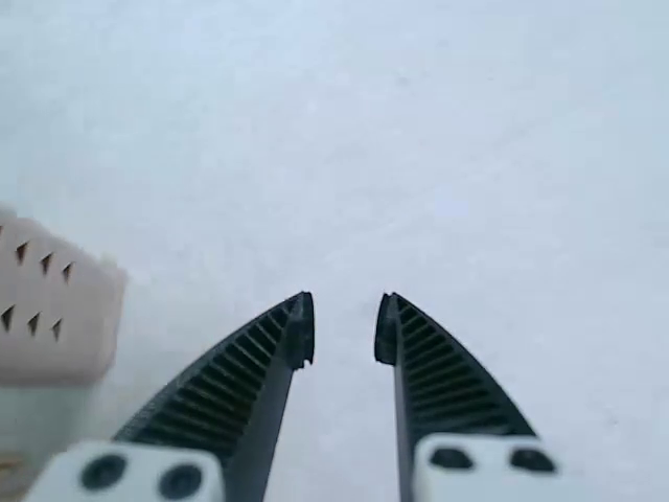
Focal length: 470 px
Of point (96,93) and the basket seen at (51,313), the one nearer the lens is the basket seen at (51,313).
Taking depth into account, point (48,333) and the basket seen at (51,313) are 0.9 centimetres apart.
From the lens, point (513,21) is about 31.9 centimetres away.
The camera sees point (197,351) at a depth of 26.0 centimetres.
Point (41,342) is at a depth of 20.2 centimetres.
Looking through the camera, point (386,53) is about 31.7 centimetres away.
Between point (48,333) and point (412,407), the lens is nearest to point (412,407).
